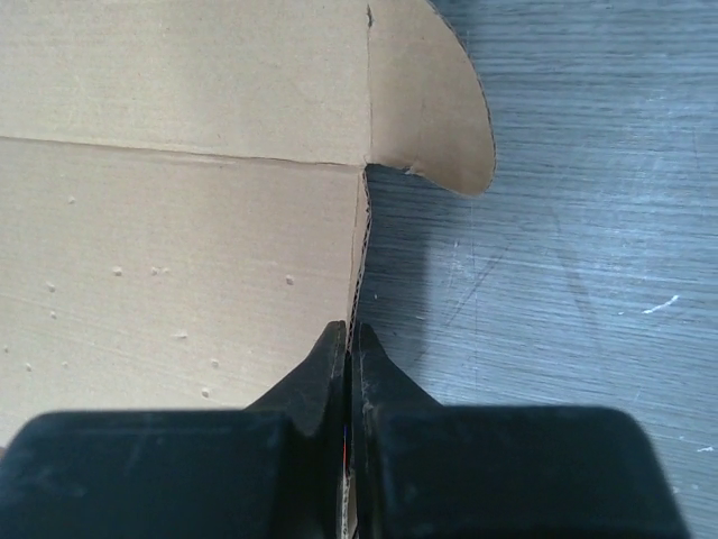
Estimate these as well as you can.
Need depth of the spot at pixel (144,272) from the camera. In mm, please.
206 mm
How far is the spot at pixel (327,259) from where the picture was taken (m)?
0.170 m
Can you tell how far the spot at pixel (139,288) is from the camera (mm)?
210 mm
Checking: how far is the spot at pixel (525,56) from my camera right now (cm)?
13.3 cm
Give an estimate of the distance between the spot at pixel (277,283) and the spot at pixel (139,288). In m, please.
0.078 m
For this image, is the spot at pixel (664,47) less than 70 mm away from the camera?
no
